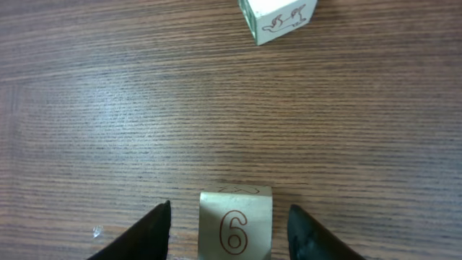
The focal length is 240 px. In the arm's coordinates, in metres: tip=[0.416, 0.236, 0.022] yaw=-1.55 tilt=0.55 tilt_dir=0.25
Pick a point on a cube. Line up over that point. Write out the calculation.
Cube: at (236, 205)
Going straight down, the gripper lands at: (228, 215)
Gap right in the image: about 0.004 m
Gap up in the image: about 0.004 m
Image right, in the arm's axes = (cos(yaw), sin(yaw)) = (cos(-1.55), sin(-1.55)) = (0.021, -1.000)
Image up, in the arm's axes = (-sin(yaw), cos(yaw)) = (1.000, 0.021)
Move = gap right * image right + gap up * image up = 0.004 * (0.021, -1.000) + 0.004 * (1.000, 0.021) = (0.004, -0.004) m
Target = tip + move = (0.416, 0.236) + (0.004, -0.004) = (0.420, 0.232) m
Length of the move = sqrt(0.004^2 + (-0.004)^2) = 0.006 m
Lined up to begin with (within 0.02 m)? 0.006 < 0.02, so yes
